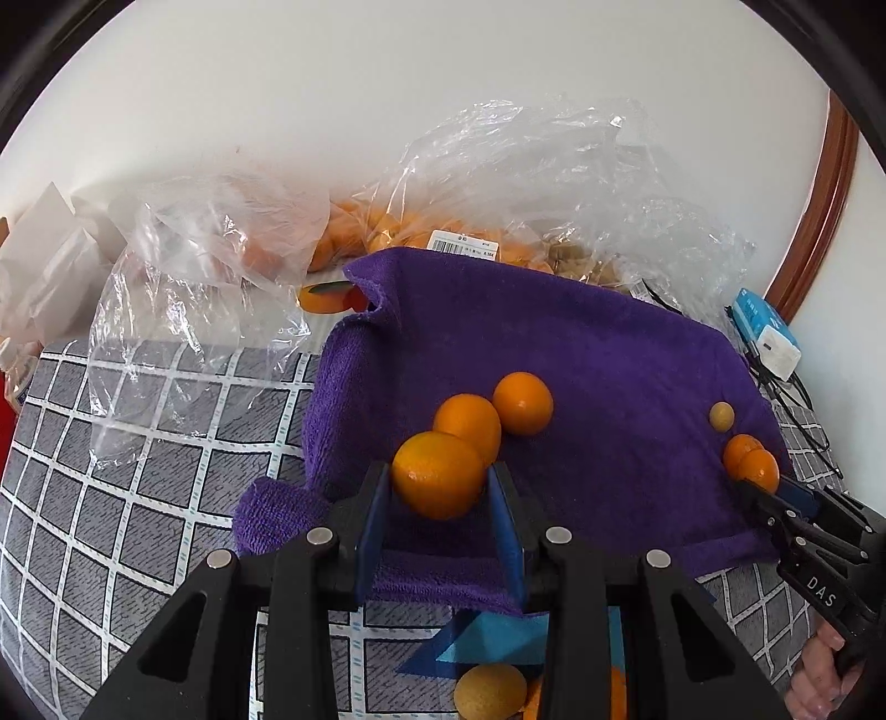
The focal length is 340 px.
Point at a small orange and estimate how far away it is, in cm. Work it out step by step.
Location: (521, 398)
Endpoints: (511, 374), (536, 432)
Size in the image = √((536 − 511)² + (432 − 374)²) = 63 px
True size ≈ 3.2 cm
Distance = focal length × true size ÷ size in the image = 340 × 3.2 ÷ 63 = 17.3 cm
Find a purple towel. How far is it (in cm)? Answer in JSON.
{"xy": [626, 468], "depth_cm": 17.0}
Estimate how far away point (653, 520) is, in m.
0.149
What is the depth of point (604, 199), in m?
0.283
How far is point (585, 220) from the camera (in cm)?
29.1
